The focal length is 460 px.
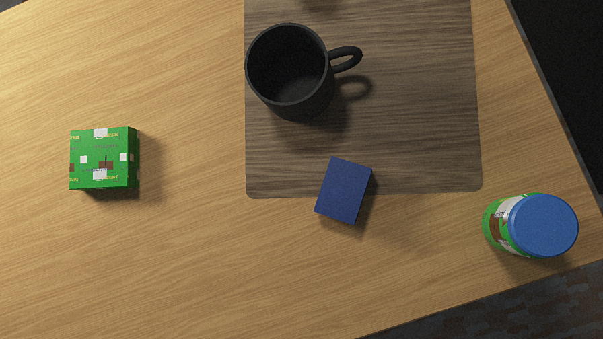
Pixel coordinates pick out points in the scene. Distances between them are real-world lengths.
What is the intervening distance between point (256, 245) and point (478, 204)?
0.261 metres

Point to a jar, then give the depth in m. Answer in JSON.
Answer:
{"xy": [531, 225], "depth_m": 0.400}

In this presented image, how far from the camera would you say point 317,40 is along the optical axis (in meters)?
0.483

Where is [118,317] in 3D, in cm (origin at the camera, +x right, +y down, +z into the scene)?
(-22.7, 18.3, 56.9)

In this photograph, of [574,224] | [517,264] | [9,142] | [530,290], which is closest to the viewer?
[574,224]

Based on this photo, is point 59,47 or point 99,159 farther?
point 59,47

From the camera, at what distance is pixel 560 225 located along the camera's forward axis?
396 millimetres

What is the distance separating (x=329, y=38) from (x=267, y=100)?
14.0cm

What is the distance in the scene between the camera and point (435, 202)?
1.717 ft

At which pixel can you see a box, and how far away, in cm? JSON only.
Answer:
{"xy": [104, 159], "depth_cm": 56.4}

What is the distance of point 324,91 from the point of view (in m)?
0.498

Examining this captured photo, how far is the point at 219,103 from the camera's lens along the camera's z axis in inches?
22.78

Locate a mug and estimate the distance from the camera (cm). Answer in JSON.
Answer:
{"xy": [295, 70], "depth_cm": 56.2}

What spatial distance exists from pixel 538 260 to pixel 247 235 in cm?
32.8

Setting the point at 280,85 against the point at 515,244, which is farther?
the point at 280,85

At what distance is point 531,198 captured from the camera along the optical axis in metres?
0.402

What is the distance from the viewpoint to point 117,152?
562 millimetres

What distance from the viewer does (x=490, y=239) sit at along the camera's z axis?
0.485m

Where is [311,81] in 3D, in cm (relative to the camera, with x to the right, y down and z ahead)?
(1.3, -10.7, 55.7)

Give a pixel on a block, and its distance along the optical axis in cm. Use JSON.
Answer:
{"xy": [343, 190], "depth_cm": 50.9}

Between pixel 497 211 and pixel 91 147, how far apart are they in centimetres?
47.1
